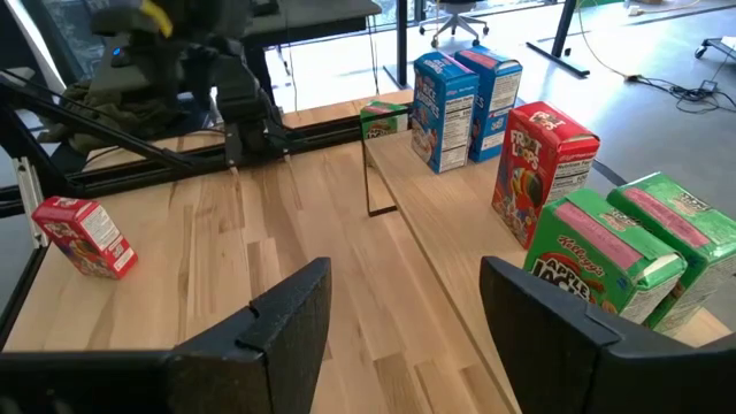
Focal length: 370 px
Q1. To slip past the green cereal box near column 596, row 254 without contact, should the gripper travel along the right or left part of the frame?
A1. left

Q2. Which direction, left or right, would you tug the red box near column 550, row 145 to get it farther from the middle of the image?
A2. right

